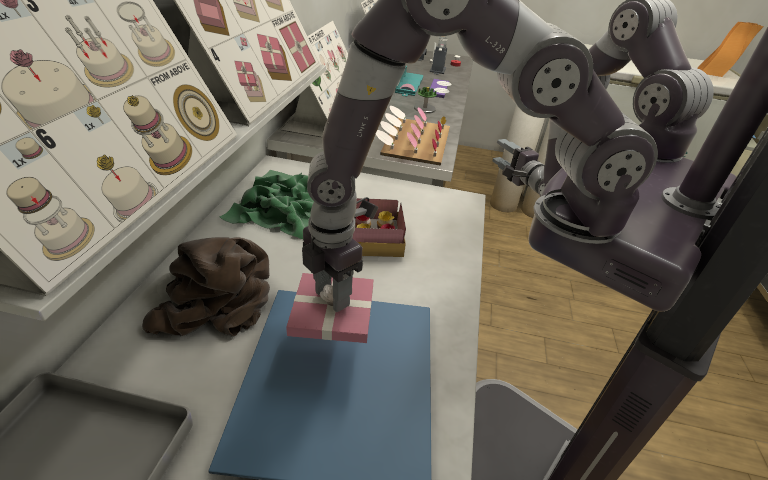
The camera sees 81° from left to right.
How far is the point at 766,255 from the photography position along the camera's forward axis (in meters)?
0.618

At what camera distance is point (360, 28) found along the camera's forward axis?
501 millimetres

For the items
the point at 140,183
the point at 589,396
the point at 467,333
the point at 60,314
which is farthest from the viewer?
the point at 589,396

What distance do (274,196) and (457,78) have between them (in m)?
1.281

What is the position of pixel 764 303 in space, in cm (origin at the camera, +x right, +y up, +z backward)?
(196.0, -32.7, -232.0)

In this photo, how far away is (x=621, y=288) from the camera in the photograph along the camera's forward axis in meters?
0.658

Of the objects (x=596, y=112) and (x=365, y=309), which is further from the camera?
(x=365, y=309)

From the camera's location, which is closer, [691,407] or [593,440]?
[593,440]

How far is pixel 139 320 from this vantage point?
2.808 feet

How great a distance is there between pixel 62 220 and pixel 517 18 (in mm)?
541

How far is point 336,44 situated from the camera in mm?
1625

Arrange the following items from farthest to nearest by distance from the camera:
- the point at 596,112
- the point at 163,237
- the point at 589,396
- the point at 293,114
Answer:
1. the point at 589,396
2. the point at 293,114
3. the point at 163,237
4. the point at 596,112

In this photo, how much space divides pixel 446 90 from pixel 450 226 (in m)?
0.924

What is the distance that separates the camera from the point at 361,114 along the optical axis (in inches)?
21.40

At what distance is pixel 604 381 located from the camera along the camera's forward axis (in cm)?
183.1

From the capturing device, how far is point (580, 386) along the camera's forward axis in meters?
1.801

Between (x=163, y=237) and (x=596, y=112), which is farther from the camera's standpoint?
(x=163, y=237)

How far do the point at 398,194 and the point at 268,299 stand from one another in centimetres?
53.9

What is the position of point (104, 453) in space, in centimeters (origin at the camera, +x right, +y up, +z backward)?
(-40.3, -30.8, -65.0)

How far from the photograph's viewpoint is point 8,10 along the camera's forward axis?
0.492 meters

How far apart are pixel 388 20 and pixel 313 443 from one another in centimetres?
59.2

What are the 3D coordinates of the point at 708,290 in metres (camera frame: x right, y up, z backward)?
(0.492, -0.077, -0.683)

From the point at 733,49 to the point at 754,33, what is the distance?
4.11 inches
